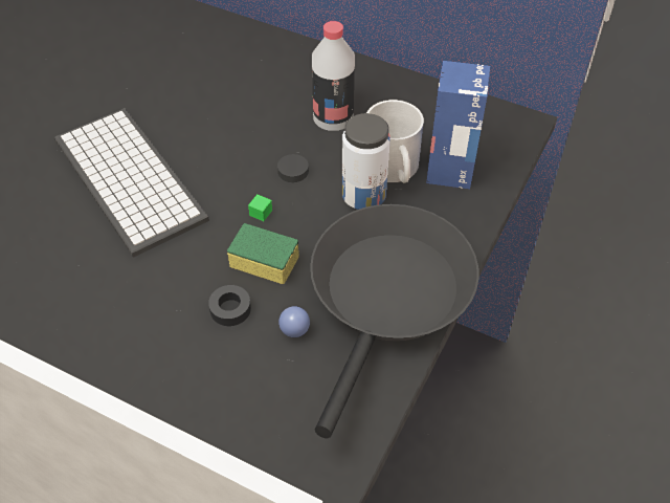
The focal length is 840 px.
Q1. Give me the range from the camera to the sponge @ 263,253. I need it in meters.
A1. approx. 1.21 meters

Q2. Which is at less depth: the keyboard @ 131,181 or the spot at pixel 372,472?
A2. the spot at pixel 372,472

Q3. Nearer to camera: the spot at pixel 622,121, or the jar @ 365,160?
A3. the jar @ 365,160

